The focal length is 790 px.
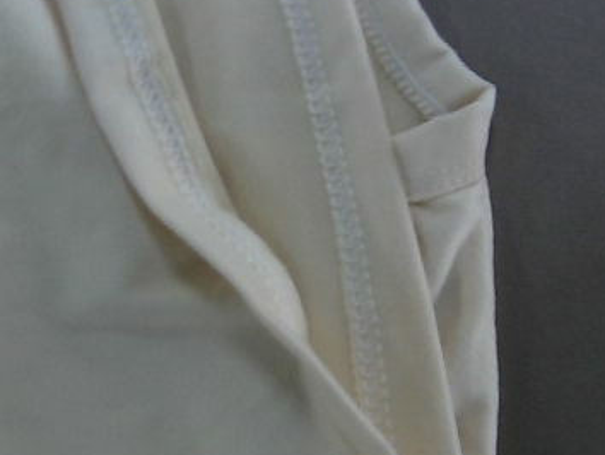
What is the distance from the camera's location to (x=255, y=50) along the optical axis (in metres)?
0.214

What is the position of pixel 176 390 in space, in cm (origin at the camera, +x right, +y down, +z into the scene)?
(-3.1, 4.1, 19.9)

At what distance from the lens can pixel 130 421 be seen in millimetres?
202

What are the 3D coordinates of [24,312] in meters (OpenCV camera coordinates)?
(-0.072, 0.022, 0.212)

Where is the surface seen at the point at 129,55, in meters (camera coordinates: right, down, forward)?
(-0.045, -0.044, 0.211)

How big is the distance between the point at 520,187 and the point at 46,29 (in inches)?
5.30

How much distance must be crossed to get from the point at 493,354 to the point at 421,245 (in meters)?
0.032

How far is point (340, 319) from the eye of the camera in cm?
19.6

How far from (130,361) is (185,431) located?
23 millimetres

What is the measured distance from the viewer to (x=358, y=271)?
198 mm

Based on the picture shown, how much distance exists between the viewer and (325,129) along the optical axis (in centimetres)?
20.5

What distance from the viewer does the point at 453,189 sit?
0.627 feet

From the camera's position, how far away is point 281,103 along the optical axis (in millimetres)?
209

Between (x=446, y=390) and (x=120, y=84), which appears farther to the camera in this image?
(x=120, y=84)

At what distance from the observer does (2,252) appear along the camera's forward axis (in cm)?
21.6

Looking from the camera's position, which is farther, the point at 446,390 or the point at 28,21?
the point at 28,21

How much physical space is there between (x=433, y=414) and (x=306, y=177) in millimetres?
68

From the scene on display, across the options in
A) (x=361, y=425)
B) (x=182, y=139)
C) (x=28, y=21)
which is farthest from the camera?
(x=28, y=21)

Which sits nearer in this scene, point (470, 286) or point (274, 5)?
point (470, 286)

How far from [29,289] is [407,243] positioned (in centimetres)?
9.9

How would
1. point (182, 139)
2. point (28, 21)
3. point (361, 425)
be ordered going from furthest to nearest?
1. point (28, 21)
2. point (182, 139)
3. point (361, 425)

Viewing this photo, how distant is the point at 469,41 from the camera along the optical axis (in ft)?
0.665

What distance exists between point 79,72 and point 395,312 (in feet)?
0.339
